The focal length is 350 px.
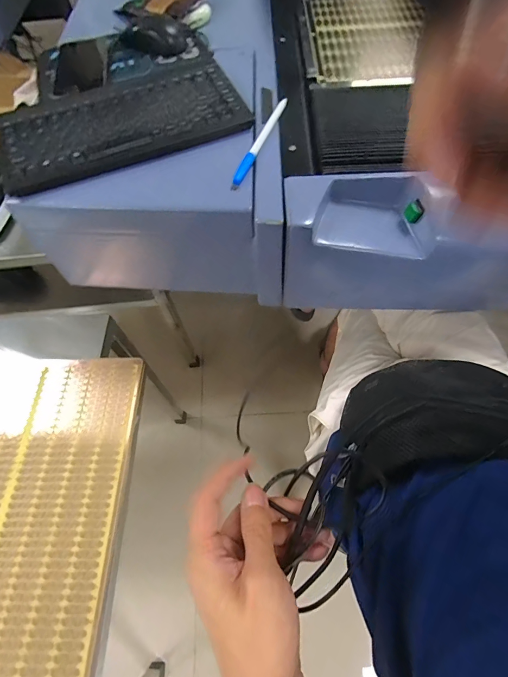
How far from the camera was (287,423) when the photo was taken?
126.9 centimetres

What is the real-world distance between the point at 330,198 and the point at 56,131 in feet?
1.092

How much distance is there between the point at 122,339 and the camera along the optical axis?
687 millimetres

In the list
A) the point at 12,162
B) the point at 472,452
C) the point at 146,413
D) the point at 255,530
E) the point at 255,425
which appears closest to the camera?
the point at 255,530

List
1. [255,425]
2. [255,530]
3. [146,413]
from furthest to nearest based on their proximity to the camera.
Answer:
[255,425] > [146,413] > [255,530]

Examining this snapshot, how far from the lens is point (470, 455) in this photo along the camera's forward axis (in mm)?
336

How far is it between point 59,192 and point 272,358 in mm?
932

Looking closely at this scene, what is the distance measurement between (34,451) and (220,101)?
22.15 inches

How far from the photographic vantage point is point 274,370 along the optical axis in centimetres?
125.4

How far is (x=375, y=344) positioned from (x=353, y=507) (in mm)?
258

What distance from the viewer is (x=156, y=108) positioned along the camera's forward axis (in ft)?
1.390

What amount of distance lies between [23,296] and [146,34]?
74.0cm

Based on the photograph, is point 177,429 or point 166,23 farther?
point 177,429

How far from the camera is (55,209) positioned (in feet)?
1.308

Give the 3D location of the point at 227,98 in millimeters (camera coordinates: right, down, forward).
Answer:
(-33, -292, 422)

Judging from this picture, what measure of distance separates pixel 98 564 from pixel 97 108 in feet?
1.920

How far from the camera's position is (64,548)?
46.7 centimetres

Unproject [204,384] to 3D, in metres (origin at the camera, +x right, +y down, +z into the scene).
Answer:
(-0.176, 0.164, 1.240)

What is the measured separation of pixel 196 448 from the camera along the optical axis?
1.211 m

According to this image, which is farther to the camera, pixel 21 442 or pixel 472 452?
pixel 21 442

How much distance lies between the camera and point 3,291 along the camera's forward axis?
0.938 metres

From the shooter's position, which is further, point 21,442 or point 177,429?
point 177,429

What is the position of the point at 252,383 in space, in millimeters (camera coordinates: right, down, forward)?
(-5, 165, 1262)
